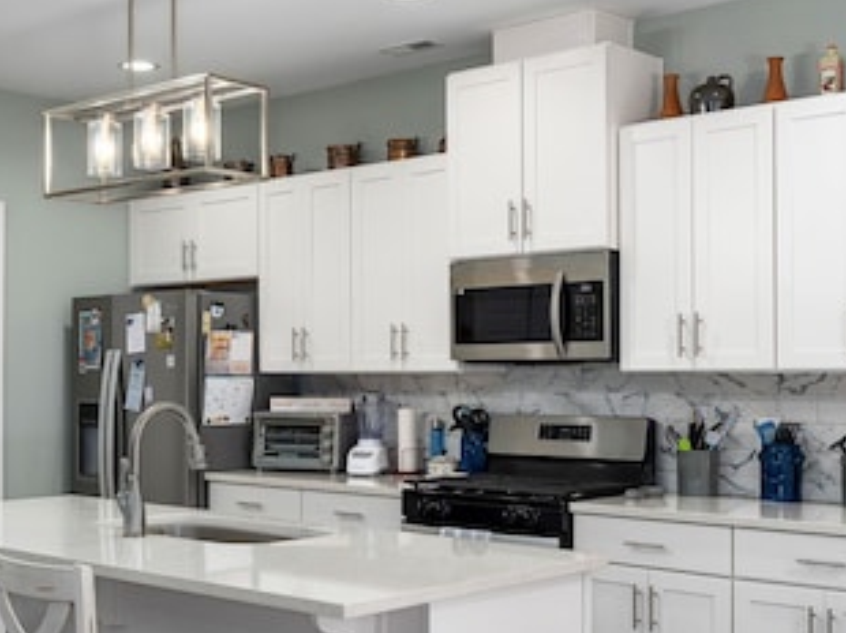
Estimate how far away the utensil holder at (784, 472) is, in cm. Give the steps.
Endpoints: (782, 442), (782, 503)
Real span: about 20.5 cm
Apparent span = 503 - 442 = 61 px
Focal length: about 1300 px
Distance = focal length * real span / apparent span = 1300 * 20.5 / 61 = 436.9 cm
